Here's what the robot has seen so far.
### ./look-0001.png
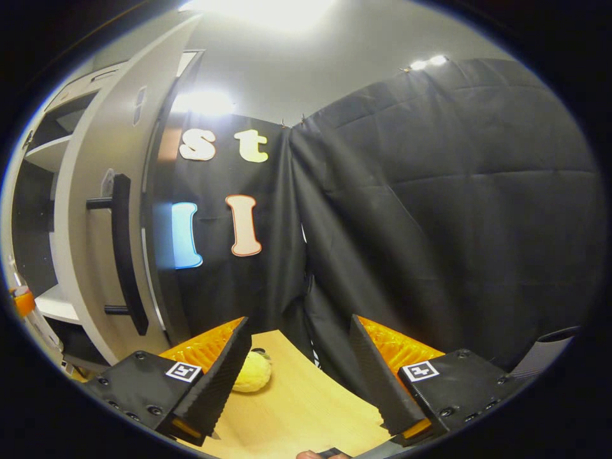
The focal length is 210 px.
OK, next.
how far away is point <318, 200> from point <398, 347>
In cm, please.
87.4 centimeters.

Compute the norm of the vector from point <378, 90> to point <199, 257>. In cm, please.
108.1 centimeters.

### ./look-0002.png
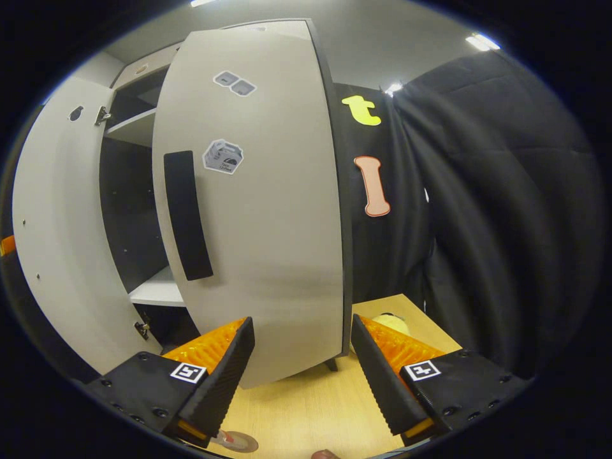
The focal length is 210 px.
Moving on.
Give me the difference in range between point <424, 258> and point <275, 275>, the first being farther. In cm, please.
60.8 centimeters.

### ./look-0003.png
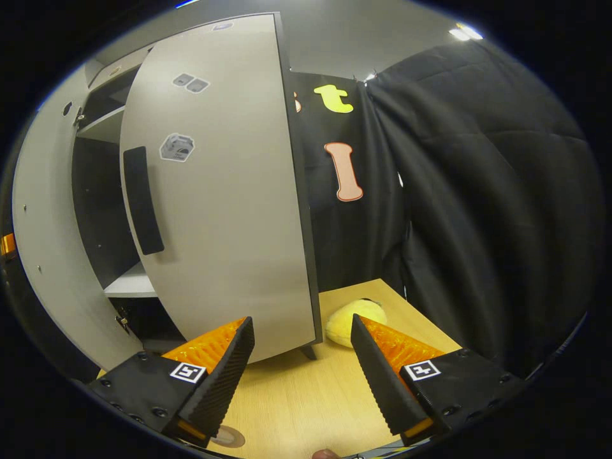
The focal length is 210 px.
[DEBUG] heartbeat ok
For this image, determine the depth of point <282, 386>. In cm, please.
35.7 centimeters.

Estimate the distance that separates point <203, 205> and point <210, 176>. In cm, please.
4.6 centimeters.

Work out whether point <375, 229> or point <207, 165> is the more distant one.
Point <375, 229>.

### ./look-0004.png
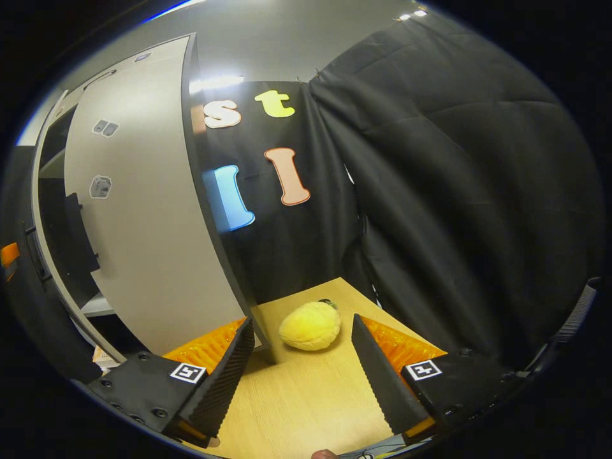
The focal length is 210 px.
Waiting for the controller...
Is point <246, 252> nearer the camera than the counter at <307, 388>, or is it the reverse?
The counter at <307, 388>.

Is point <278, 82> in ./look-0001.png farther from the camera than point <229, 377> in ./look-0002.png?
Yep.

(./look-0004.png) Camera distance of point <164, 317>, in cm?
29.4 centimeters.

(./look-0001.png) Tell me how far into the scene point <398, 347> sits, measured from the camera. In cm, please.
8.8 centimeters.

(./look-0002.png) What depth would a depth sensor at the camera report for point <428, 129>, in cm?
74.6 centimeters.

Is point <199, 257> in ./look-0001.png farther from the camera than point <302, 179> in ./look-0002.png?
Yep.

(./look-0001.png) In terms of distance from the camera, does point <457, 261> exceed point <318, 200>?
Nope.

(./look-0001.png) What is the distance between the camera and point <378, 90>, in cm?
64.7 centimeters.

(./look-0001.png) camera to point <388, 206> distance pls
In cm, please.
65.5 centimeters.

